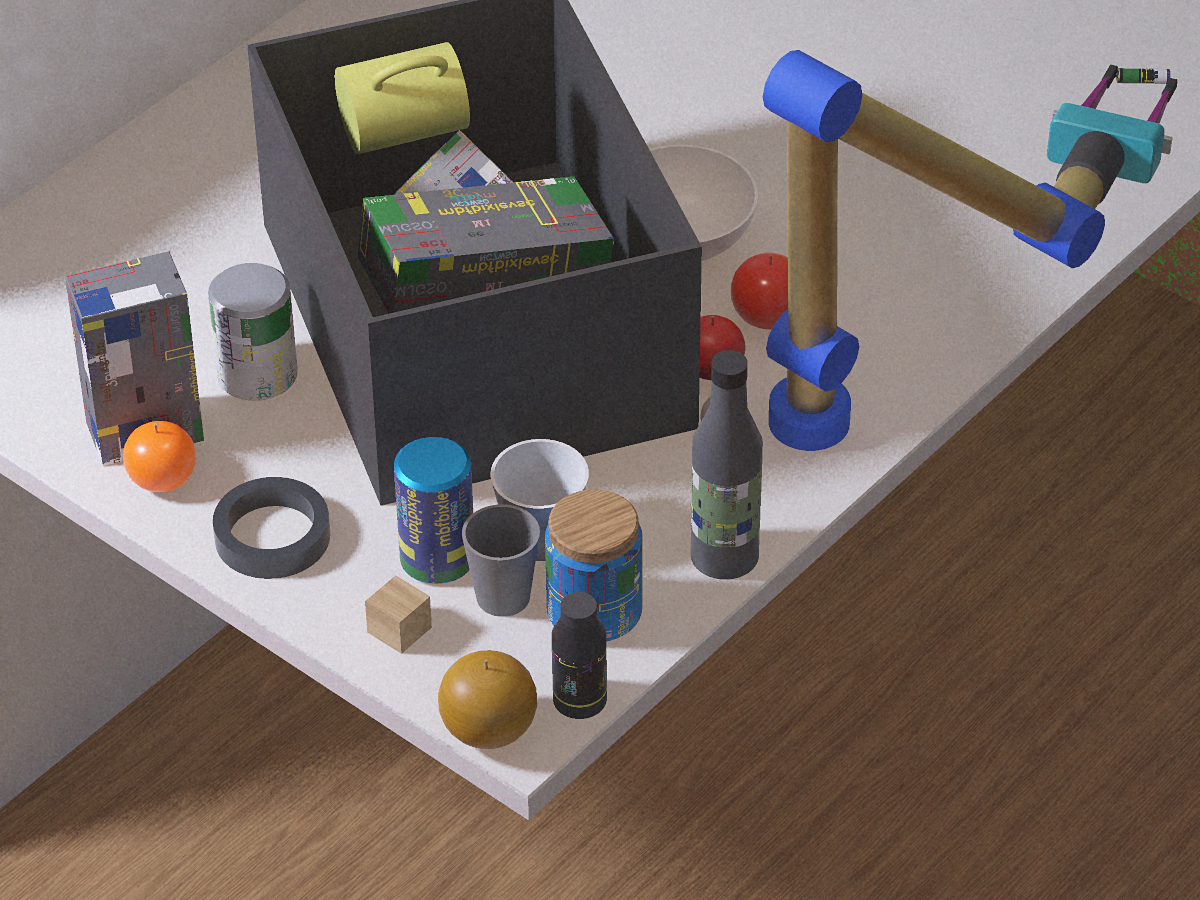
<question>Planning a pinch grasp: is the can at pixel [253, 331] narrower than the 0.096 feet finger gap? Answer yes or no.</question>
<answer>no</answer>
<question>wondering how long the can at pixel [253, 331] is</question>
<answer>0.4 feet, roughly.</answer>
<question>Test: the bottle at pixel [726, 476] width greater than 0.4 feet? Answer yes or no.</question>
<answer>no</answer>
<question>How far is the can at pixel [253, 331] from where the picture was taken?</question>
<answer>Depth: 10.7 feet.</answer>
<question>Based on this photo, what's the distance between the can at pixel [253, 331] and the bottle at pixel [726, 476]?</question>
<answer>Roughly 1.6 feet in a straight line.</answer>
